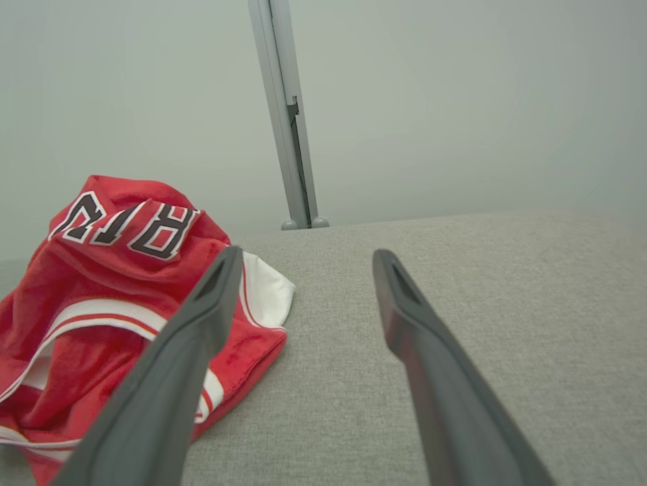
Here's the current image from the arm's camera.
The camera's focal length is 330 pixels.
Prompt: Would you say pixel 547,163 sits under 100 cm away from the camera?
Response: yes

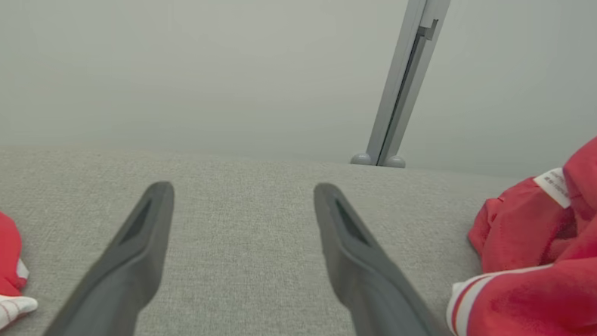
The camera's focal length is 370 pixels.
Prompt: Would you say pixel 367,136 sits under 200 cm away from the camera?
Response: yes

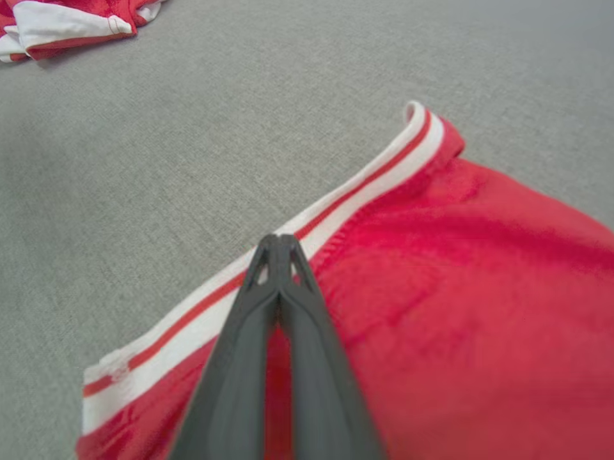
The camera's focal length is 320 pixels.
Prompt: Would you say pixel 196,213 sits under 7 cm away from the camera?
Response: no

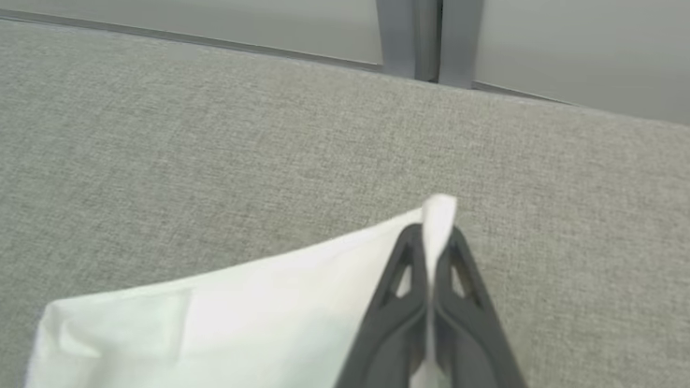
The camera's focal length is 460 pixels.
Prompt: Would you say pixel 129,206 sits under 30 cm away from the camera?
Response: yes

